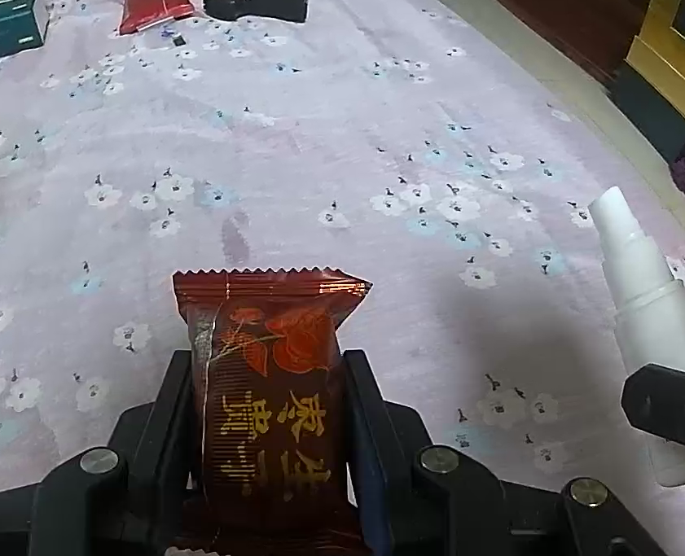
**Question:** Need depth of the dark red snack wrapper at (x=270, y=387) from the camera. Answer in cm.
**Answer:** 10.0 centimetres

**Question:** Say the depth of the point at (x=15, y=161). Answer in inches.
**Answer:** 12.9 inches

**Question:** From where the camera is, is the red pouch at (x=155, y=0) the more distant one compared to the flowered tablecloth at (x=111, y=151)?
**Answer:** yep

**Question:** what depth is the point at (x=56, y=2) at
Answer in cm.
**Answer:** 49.4 centimetres

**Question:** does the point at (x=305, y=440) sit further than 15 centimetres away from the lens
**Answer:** nope

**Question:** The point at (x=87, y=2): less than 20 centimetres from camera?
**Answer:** nope

